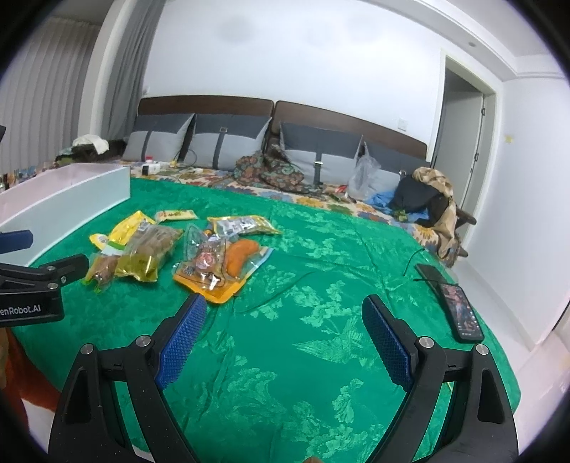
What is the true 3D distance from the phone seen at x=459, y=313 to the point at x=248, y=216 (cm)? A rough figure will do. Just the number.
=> 50
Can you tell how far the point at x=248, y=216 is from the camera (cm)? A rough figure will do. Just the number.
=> 50
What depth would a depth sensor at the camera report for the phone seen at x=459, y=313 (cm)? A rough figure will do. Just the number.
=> 29
